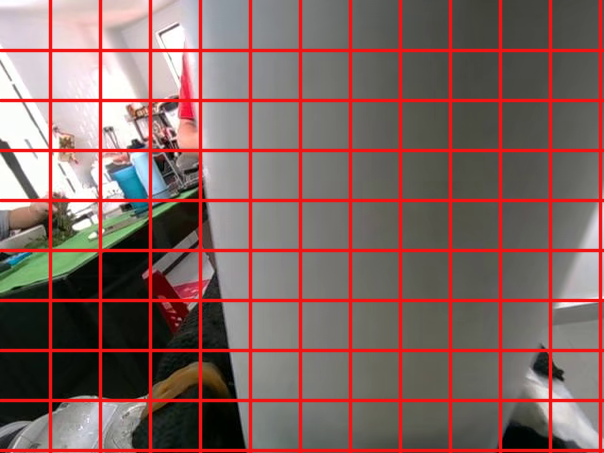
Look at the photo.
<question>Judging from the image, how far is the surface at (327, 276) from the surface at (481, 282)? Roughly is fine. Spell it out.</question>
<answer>Three centimetres</answer>
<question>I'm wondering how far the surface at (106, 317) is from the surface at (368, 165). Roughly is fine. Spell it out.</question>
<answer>One hundred five centimetres</answer>
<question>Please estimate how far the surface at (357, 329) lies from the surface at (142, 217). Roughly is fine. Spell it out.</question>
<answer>One hundred twenty-eight centimetres</answer>
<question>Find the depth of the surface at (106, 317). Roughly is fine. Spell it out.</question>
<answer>Ninety-five centimetres</answer>
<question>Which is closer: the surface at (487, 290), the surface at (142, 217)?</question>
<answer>The surface at (487, 290)</answer>
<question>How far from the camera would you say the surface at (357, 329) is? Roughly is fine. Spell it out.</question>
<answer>Seven centimetres</answer>
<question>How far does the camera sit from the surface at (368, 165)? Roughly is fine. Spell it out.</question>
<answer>Six centimetres</answer>
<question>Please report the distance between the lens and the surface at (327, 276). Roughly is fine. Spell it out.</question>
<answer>Seven centimetres</answer>
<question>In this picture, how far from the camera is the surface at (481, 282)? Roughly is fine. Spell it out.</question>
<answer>Seven centimetres</answer>
